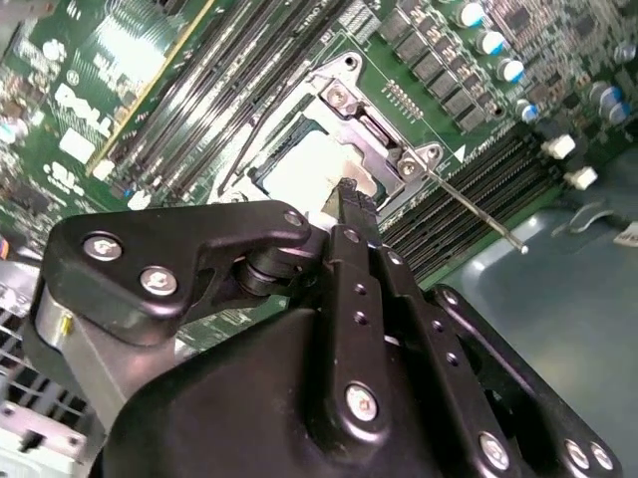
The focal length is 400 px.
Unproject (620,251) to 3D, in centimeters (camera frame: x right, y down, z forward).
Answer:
(12.3, 0.6, 15.9)

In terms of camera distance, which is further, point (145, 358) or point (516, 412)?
point (516, 412)

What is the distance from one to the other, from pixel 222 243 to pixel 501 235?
165 mm

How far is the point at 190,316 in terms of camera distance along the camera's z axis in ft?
0.303

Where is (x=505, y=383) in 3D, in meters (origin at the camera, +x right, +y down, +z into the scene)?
(0.046, 0.036, 0.095)

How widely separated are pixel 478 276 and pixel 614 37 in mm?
119

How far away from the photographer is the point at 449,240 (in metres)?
0.208

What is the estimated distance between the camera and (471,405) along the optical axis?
7.2 cm

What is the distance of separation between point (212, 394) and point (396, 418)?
0.111 feet

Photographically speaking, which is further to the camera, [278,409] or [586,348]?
[586,348]

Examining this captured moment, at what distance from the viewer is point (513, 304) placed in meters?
0.182

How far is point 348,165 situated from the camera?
7.14 inches

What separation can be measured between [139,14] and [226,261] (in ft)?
0.404

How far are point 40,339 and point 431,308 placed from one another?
0.281 feet

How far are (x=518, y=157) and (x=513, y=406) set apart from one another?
0.127 m

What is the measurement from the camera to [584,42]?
15.9cm

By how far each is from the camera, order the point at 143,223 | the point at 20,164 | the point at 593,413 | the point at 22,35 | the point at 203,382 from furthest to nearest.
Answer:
the point at 20,164 > the point at 22,35 > the point at 593,413 > the point at 143,223 > the point at 203,382

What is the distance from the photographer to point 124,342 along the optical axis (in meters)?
0.069

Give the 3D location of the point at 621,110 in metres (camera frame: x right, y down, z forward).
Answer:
(0.128, -0.054, 0.165)

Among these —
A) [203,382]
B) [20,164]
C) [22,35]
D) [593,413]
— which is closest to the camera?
[203,382]

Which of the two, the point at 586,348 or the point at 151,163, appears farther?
the point at 151,163

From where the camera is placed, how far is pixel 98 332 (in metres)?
0.069

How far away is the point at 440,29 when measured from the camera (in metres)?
0.157
